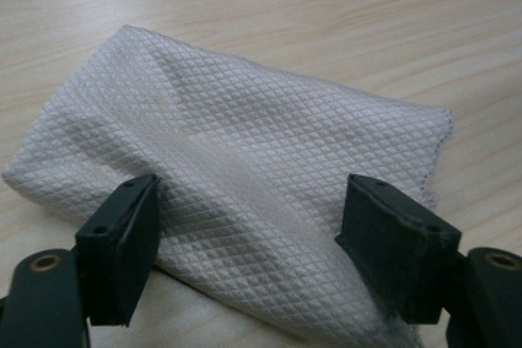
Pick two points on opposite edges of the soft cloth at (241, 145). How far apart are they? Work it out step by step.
Physical span ≈ 7.7 cm
Opposite edges: (203, 290), (262, 67)
Apparent span = √((262 − 203)² + (290 − 67)²) = 231 px
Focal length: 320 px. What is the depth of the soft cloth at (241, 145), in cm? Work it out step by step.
Distance from the camera = focal length × physical span / apparent span = 320 × 7.7 / 231 = 10.7 cm
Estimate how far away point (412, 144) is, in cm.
9.9
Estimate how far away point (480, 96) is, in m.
0.151
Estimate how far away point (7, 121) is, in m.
0.134
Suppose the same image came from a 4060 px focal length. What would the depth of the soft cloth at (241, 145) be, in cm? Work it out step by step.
Distance from the camera = focal length × physical span / apparent span = 4060 × 7.7 / 231 = 135.3 cm
